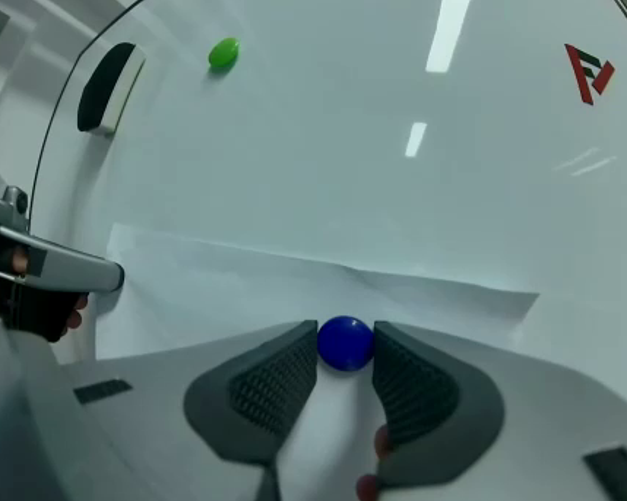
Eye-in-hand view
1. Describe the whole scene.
A gripper with dark, textured fingertips holds a round blue object over a sheet of white paper on a glossy white surface. A small green object, a black and white eraser-like item and a red and dark green logo are farther up the surface. Part of another device and some human fingers are visible at the left, with more fingertips near the bottom.
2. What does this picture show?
It shows a gripper's two fingers closed around a round blue object in front of a shiny white board with a sheet of paper on it.
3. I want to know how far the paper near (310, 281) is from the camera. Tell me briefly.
Maybe 0.120 m.
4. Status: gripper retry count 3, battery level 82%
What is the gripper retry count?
The gripper retry count is 3.
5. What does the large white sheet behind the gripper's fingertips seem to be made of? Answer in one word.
Paper
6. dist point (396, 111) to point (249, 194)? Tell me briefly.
It's about 0.100 m.
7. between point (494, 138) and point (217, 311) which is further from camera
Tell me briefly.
It would be point (217, 311).
